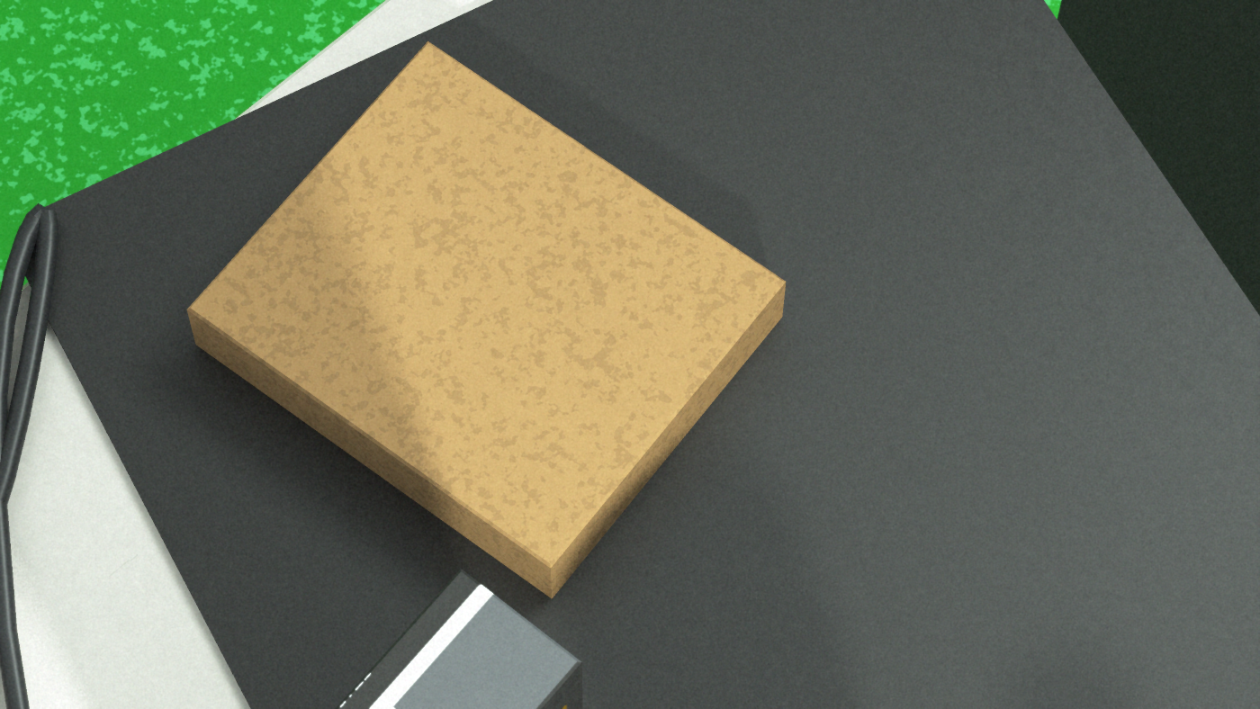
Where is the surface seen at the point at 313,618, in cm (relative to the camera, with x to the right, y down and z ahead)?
(-9.2, 7.7, 100.7)

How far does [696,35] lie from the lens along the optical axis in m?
1.089

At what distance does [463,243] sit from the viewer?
1029mm

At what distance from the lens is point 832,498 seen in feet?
3.358

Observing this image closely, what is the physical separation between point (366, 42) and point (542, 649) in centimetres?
33.1

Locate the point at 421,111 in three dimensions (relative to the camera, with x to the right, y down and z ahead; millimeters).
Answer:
(-63, -73, 1048)

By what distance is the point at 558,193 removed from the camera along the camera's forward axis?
103.6 centimetres

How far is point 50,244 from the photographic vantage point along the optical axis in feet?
3.447

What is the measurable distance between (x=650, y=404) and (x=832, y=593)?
77 millimetres

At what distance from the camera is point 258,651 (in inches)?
39.47

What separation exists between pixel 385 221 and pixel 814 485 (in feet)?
0.490

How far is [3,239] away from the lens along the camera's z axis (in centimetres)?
180.9

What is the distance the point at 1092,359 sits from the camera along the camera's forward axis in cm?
104.3

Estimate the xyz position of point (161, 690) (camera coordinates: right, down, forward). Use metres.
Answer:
(-0.135, 0.097, 1.000)

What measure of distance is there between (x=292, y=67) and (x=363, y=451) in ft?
2.828

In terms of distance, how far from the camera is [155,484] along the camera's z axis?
102.4 cm

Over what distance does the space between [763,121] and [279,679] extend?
232 mm

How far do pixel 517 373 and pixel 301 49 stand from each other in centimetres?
87.5
